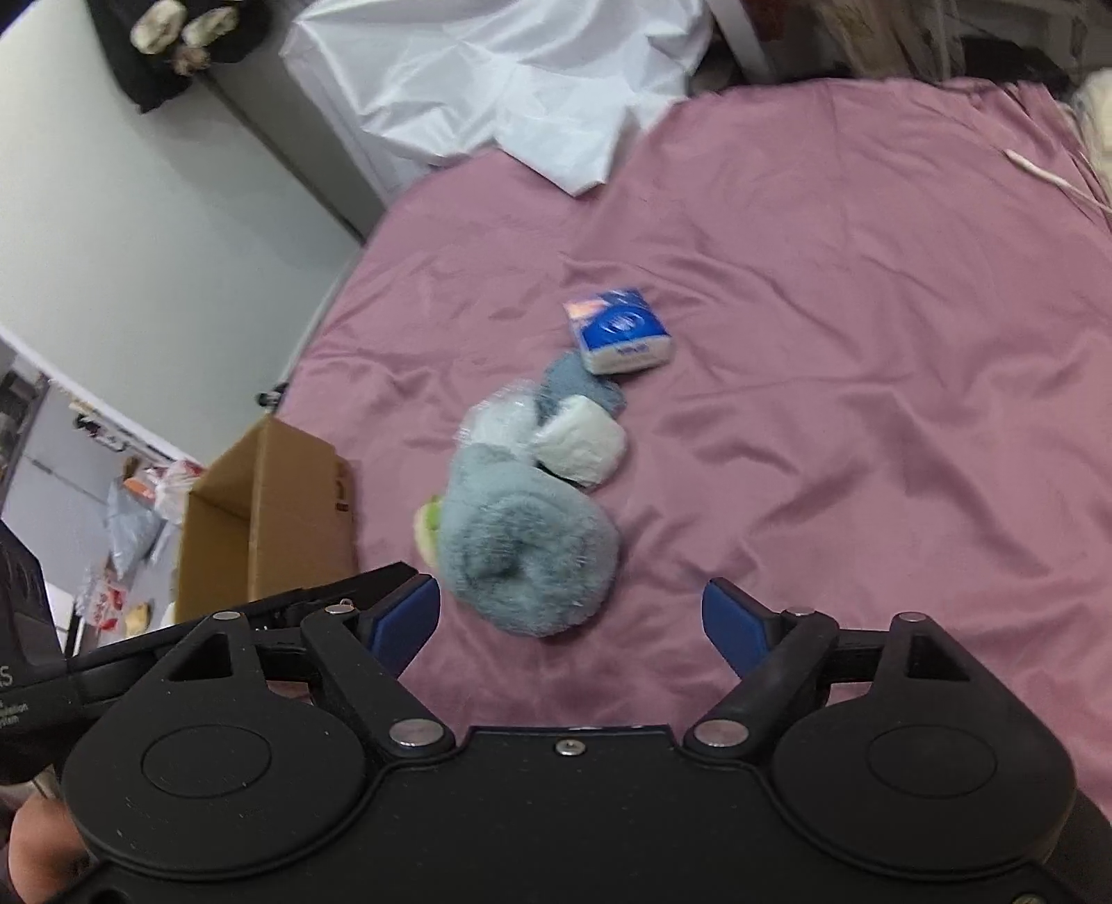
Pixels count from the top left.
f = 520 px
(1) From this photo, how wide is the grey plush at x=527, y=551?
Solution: ~8.8 cm.
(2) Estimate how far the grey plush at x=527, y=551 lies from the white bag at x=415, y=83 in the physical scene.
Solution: ~72.2 cm.
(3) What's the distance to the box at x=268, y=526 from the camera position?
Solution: ~31.0 cm.
